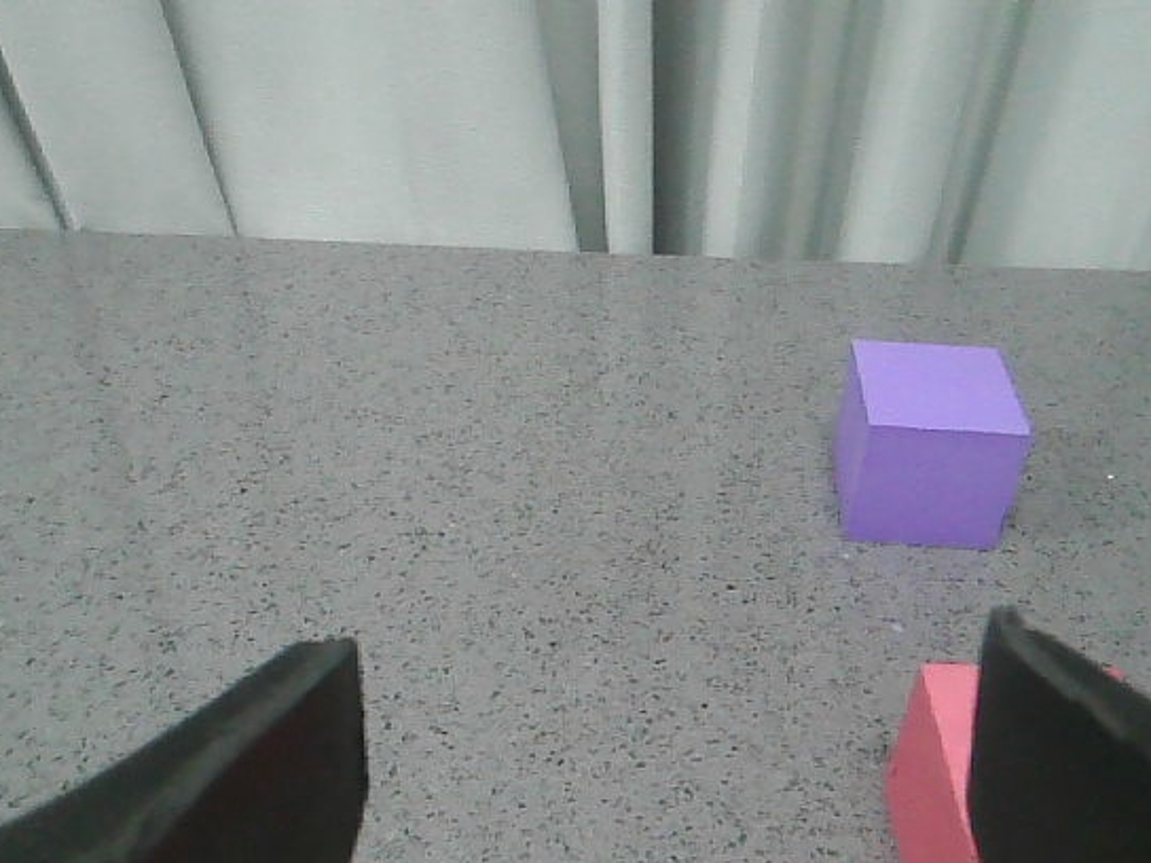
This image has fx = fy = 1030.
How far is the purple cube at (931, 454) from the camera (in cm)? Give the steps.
Physical size ≈ 8.2 cm
Opposite edges: (926, 543), (939, 345)
Size in pixels = √((939 − 926)² + (543 − 345)²) = 198 px
Distance from the camera = focal length × physical size / size in pixels = 1030 × 8.2 / 198 = 42.7 cm
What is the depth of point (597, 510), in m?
0.431
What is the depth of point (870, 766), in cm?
33.8
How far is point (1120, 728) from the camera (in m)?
0.084
